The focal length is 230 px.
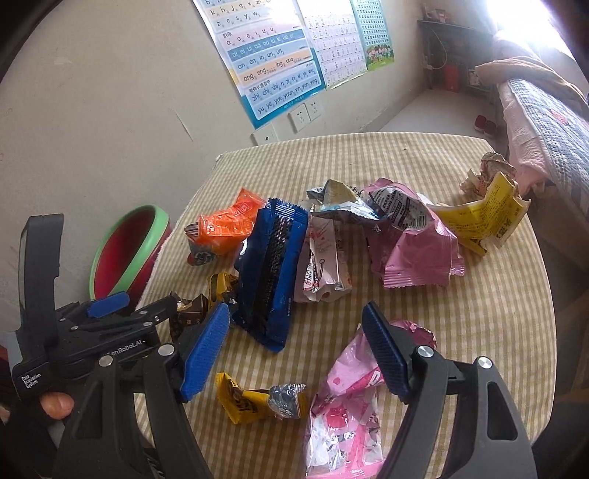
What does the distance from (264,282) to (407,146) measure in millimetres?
307

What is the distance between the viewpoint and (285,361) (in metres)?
0.18

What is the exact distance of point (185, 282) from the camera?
0.27 metres

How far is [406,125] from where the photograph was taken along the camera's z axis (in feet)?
3.72

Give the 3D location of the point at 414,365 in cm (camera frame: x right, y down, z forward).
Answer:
(4.4, 4.3, 6.7)

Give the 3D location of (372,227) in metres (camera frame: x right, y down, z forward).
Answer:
(0.075, -0.021, 0.210)

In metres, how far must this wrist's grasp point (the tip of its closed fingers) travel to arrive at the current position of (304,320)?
0.08

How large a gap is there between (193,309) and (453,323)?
9.62 inches

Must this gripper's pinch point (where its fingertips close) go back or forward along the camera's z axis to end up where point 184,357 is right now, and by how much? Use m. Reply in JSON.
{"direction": "back", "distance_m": 0.059}

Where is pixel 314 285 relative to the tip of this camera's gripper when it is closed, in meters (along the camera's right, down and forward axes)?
(0.014, -0.007, 0.050)

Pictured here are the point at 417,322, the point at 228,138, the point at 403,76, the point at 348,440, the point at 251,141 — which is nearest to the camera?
the point at 348,440

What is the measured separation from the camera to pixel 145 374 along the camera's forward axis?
5.6 centimetres

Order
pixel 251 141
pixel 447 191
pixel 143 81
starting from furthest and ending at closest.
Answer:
pixel 251 141, pixel 143 81, pixel 447 191

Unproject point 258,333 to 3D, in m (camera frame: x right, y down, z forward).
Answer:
(-0.033, 0.078, 0.198)

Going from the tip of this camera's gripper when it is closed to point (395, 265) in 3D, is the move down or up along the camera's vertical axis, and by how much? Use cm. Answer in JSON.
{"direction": "up", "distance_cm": 2.5}

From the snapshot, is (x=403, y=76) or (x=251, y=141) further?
(x=403, y=76)

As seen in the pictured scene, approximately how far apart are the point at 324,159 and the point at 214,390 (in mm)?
345

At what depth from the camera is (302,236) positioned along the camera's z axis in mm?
184

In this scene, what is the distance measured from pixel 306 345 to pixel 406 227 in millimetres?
137

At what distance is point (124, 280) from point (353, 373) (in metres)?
0.33

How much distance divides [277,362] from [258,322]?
4.2cm

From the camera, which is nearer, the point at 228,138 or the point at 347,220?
the point at 347,220

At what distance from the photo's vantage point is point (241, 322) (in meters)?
0.20

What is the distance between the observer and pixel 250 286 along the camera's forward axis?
6.97 inches

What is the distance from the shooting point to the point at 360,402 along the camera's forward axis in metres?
0.14

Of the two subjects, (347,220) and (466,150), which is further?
(466,150)

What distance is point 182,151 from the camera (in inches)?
20.75
